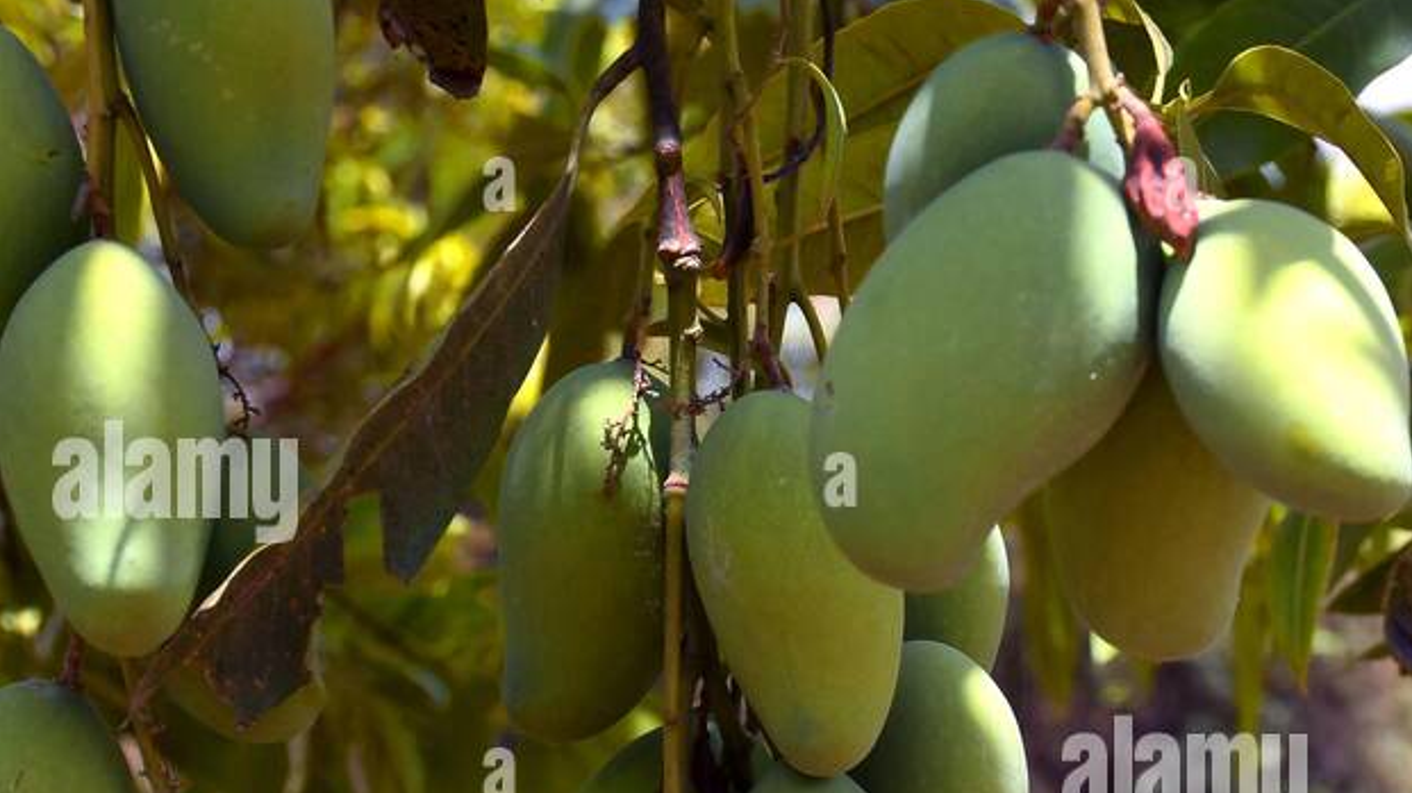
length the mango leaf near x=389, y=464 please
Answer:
18.3 cm
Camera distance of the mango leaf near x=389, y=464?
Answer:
109.0 cm
